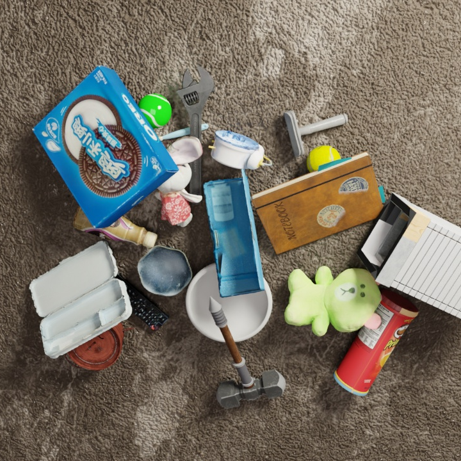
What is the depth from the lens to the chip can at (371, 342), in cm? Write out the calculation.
Edge pixels: (402, 296), (349, 392)
Actual span parallel to the image plane ≈ 23.0 cm
Span in the image = √((402 - 349)² + (392 - 296)²) = 110 px
Focal length ≈ 590 px
Depth = focal length × actual span / span in the image = 590 × 23.0 / 110 = 123.4 cm
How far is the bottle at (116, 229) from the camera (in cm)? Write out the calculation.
Edge pixels: (74, 217), (157, 238)
Actual span parallel to the image plane ≈ 17.3 cm
Span in the image = √((157 - 74)² + (238 - 217)²) = 86 px
Depth = focal length × actual span / span in the image = 590 × 17.3 / 86 = 118.7 cm
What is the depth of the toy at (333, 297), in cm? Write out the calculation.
Edge pixels: (288, 301), (380, 301)
Actual span parallel to the image plane ≈ 18.8 cm
Span in the image = 380 - 288 = 92 px
Depth = focal length × actual span / span in the image = 590 × 18.8 / 92 = 120.6 cm
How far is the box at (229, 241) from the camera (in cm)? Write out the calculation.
Edge pixels: (224, 179), (243, 294)
Actual span parallel to the image plane ≈ 22.0 cm
Span in the image = √((243 - 224)² + (294 - 179)²) = 117 px
Depth = focal length × actual span / span in the image = 590 × 22.0 / 117 = 110.9 cm
